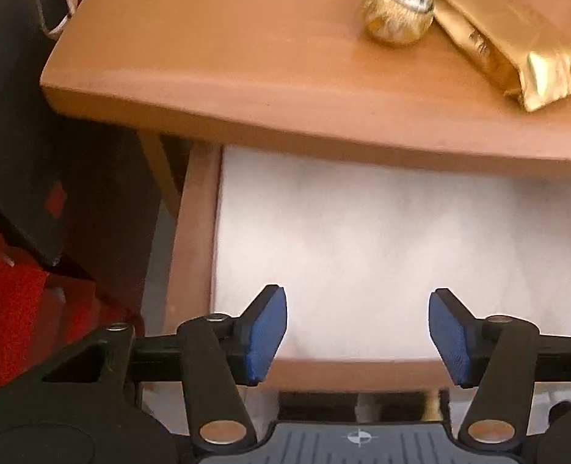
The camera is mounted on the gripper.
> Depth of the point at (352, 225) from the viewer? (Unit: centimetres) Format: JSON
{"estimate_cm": 34.3}
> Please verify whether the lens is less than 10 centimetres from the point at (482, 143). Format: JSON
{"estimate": false}
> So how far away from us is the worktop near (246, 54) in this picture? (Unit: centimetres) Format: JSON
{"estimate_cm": 22.2}
